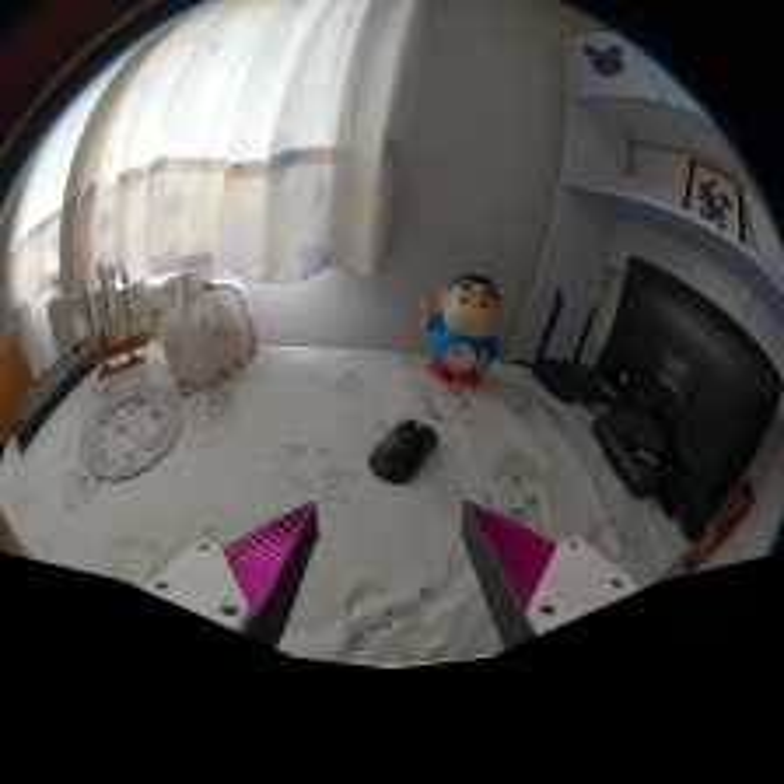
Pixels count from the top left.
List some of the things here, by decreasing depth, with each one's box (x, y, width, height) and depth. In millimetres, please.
- cartoon boy figurine: [420, 270, 80, 115], 564 mm
- white ceramic pitcher: [161, 273, 98, 119], 431 mm
- black computer mouse: [368, 420, 70, 63], 412 mm

